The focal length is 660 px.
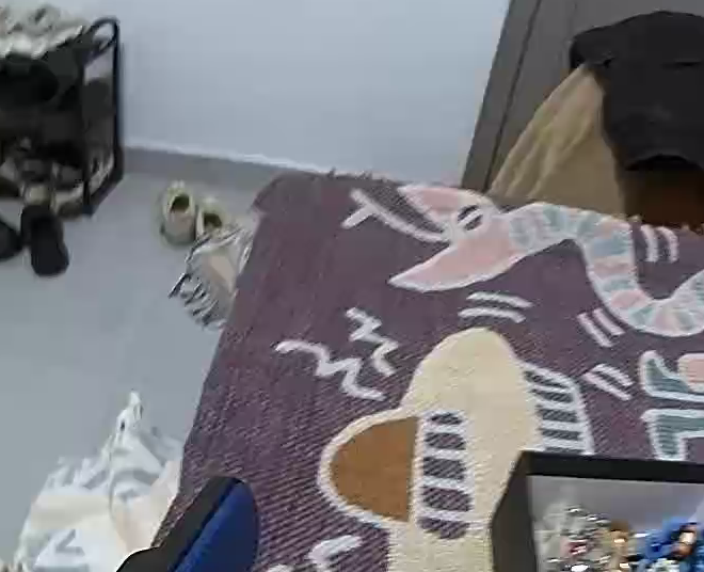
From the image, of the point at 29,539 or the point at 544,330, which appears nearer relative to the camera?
the point at 544,330

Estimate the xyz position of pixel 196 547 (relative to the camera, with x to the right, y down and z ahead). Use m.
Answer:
(-0.026, 0.040, 0.095)

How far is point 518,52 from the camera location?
5.188ft

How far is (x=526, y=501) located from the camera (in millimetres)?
240

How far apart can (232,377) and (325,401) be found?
0.168 feet

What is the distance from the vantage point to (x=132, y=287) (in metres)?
1.533

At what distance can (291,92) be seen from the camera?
1728 millimetres

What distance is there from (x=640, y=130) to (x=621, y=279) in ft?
0.728

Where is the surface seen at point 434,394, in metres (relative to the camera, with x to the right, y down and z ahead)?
(0.045, 0.060, 0.357)

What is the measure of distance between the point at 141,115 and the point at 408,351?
164.6 centimetres

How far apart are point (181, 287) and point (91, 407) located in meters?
0.900

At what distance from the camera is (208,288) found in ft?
1.569

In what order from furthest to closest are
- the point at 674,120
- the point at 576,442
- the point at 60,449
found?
the point at 60,449 > the point at 674,120 > the point at 576,442

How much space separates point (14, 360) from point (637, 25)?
1325 millimetres

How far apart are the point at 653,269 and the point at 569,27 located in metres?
1.280

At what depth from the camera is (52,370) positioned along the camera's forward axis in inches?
51.08

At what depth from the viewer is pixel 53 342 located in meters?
1.362

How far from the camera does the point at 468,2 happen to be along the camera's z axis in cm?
153.0

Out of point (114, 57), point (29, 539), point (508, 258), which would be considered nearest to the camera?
point (508, 258)

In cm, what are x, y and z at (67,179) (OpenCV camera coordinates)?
(-79.0, -28.4, 166.9)

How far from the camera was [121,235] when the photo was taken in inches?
66.14

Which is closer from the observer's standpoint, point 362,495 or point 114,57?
point 362,495

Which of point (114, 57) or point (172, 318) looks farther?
point (114, 57)
